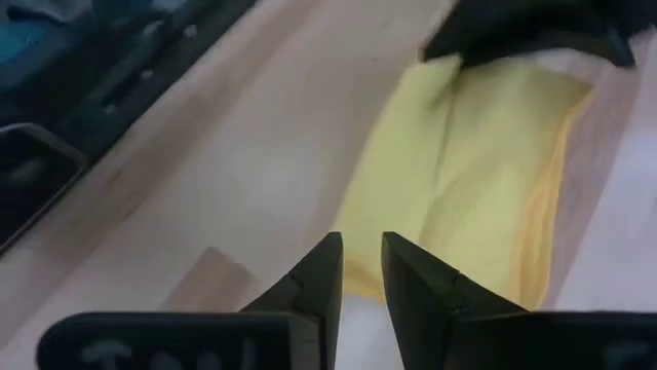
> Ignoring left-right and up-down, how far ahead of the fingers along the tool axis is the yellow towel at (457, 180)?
About 0.074 meters.
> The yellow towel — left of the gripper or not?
no
